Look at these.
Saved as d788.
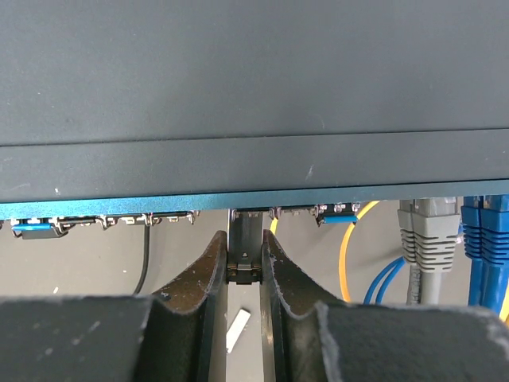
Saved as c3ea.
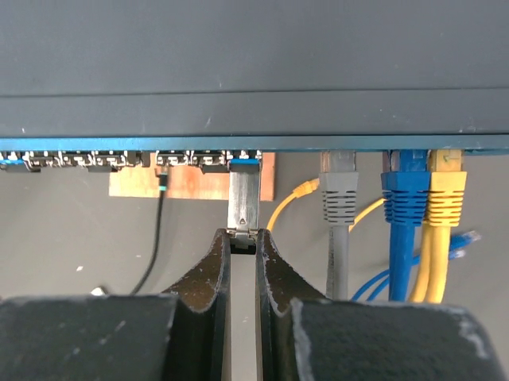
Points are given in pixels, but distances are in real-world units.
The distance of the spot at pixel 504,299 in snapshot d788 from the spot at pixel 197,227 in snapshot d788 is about 31.5 cm.
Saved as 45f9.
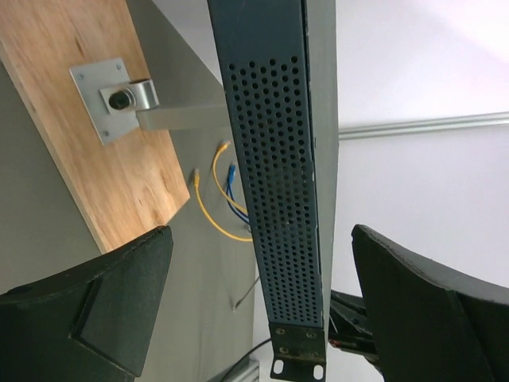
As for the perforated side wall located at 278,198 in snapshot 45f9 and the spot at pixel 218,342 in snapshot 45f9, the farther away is the spot at pixel 218,342 in snapshot 45f9.
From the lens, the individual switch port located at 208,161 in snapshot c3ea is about 12.5 cm away.
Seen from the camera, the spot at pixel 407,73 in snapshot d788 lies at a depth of 9.0 cm.
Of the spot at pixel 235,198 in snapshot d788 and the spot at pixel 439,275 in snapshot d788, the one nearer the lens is the spot at pixel 235,198 in snapshot d788.
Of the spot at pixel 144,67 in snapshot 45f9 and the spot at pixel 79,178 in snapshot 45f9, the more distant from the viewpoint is the spot at pixel 144,67 in snapshot 45f9.
